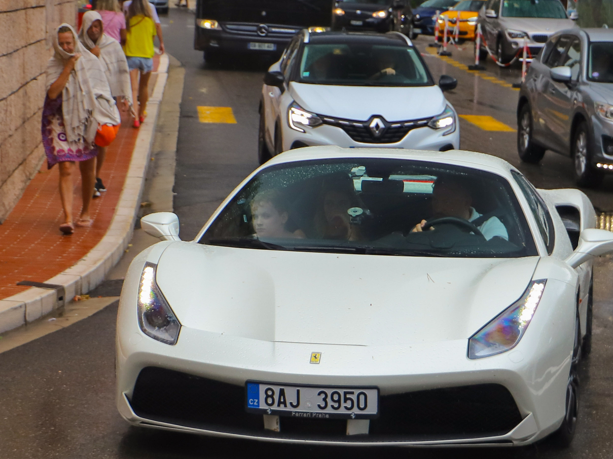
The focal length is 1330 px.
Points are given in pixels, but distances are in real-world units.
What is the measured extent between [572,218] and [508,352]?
2942 mm

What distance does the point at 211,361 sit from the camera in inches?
205

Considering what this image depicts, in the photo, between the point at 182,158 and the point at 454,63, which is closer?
the point at 182,158

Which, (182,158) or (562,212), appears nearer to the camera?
(562,212)

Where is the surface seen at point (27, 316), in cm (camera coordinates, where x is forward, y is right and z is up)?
(821, -171, -54)

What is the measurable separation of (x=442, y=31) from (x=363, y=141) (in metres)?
29.3

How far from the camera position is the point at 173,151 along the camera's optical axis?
17.3 m

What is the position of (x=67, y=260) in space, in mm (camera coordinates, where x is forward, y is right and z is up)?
(9709, -1731, -228)

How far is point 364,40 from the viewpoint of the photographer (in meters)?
15.5

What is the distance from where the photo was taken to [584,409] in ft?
21.1

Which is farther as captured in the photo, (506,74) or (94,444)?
(506,74)

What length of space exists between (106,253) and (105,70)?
5.77 ft

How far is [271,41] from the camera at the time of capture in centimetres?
2907

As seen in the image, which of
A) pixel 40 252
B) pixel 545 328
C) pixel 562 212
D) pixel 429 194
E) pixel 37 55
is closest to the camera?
pixel 545 328

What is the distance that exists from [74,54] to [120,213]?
1.82 metres

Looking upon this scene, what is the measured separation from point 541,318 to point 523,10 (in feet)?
95.5

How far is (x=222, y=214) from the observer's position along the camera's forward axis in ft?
21.2

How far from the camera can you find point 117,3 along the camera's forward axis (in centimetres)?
1500

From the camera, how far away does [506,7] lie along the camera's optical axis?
33.5 m

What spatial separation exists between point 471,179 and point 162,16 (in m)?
45.1

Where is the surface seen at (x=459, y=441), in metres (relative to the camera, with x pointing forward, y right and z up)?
(5.25, 0.61, -0.84)

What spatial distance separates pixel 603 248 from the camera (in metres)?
6.40

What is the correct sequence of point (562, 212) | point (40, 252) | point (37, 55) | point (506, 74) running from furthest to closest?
point (506, 74) → point (37, 55) → point (40, 252) → point (562, 212)
